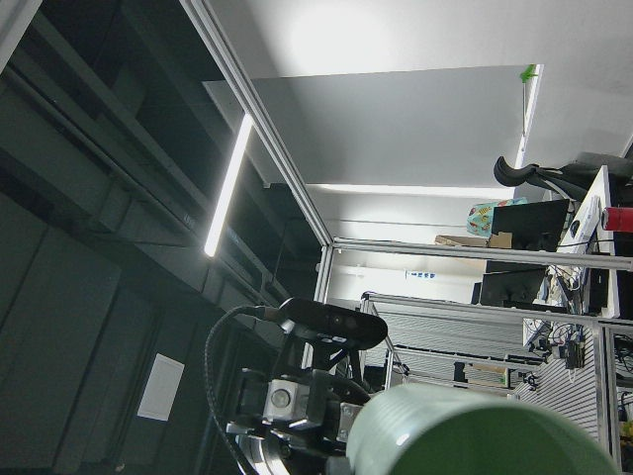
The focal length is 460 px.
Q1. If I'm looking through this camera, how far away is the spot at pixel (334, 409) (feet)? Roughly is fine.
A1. about 1 foot

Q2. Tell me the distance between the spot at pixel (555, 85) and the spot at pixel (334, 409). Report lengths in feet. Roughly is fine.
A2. about 12 feet

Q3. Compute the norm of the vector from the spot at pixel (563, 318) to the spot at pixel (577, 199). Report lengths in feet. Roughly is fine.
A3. about 3 feet

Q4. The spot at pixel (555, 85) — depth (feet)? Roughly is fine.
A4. about 10 feet

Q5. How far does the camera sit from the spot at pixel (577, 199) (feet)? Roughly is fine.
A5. about 8 feet

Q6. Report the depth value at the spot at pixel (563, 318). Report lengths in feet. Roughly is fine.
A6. about 6 feet

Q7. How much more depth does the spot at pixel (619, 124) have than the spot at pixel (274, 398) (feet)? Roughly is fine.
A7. about 10 feet

